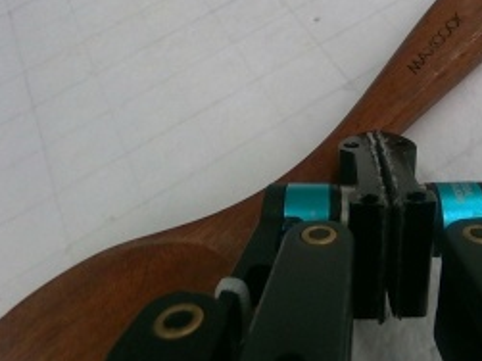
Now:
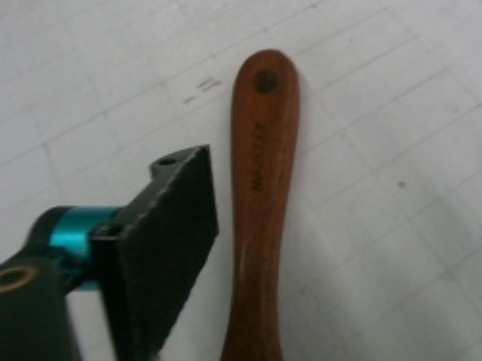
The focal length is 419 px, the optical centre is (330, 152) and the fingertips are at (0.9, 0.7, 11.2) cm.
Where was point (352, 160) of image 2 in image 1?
[274, 3]
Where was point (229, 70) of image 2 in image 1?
out of view
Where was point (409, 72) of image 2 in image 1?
out of view
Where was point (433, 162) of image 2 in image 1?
out of view
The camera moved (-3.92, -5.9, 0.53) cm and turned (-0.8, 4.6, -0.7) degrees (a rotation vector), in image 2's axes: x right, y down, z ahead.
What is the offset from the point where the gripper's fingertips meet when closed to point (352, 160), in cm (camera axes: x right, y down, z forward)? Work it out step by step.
In image 1: (274, 3)
Lens distortion: small
With the camera's turn undone = (274, 3) rotated by (0.8, -4.6, 0.7) degrees = (241, -7)
Parallax in y = -7 - 160 = -167 px
Pixels from centre = -7 - 152 = -159 px
Depth = (focal length × move down - pixels from centre × move ahead) / parallax = (419 × (-5.9) - (-159) × 0.53) / (-167) = (-2472.1 - (-84.27)) / (-167) = -2387.83 / (-167) = 14.3 cm
Right of the camera = (x - centre x) × depth / focal length = (352 - 330) × 14.3 / 419 = 0.8 cm
Down from the camera = (y - centre y) × depth / focal length = (160 - 152) × 14.3 / 419 = 0.3 cm
Offset = (right, down, depth) - fingertips = (0.8, 0.3, 14.3) - (0.9, 0.7, 11.2) = (-0.1, -0.4, 3.1) cm
Between the fingers? no
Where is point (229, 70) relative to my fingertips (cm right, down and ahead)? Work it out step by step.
In image 1: out of view, so can't triangulate
Depth by eye ≈ 16.4 cm
Right of the camera = (x - centre x) × depth / focal length = (229 - 330) × 16.4 / 419 = -4.0 cm
Down from the camera = (y - centre y) × depth / focal length = (70 - 152) × 16.4 / 419 = -3.2 cm
Offset = (right, down, depth) - fingertips = (-4.0, -3.2, 16.4) - (0.9, 0.7, 11.2) = (-4.9, -3.9, 5.2) cm
Between the fingers? no
